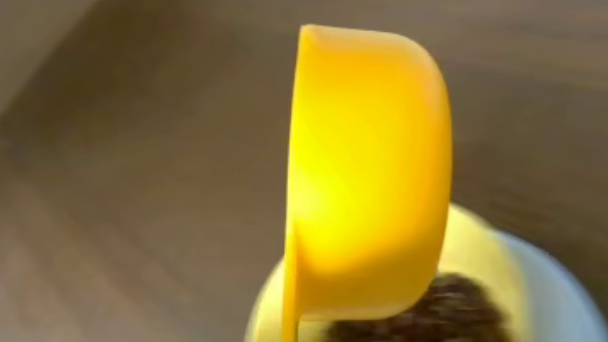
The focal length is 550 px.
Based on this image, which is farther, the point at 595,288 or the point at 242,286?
the point at 242,286

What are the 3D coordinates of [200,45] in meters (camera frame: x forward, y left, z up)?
(0.615, 0.114, 0.138)

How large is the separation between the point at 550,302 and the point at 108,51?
2.199ft

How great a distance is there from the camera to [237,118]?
499mm

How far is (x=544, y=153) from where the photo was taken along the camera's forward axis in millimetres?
317

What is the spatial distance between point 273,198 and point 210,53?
24.2 cm

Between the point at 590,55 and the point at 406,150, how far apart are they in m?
0.28

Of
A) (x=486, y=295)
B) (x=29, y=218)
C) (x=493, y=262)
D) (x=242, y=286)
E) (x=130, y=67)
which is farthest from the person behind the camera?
(x=130, y=67)

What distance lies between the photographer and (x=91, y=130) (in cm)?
64.4

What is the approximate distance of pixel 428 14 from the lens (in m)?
0.44

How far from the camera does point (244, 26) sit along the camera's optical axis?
0.58 meters

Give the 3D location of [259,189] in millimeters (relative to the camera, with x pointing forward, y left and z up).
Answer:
(430, 34, -15)

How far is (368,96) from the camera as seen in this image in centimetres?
11.3

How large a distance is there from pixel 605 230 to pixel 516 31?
163 mm

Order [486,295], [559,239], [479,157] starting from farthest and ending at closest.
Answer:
[479,157]
[559,239]
[486,295]

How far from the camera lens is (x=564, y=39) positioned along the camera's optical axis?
0.35 meters

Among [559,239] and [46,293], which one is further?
[46,293]

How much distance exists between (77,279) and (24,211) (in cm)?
17.8

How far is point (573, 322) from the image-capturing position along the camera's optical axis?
0.731 feet

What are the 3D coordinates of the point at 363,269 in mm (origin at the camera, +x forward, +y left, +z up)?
(107, -12, -19)

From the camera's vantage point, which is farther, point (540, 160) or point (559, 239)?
point (540, 160)

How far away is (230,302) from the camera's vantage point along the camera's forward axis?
1.249ft
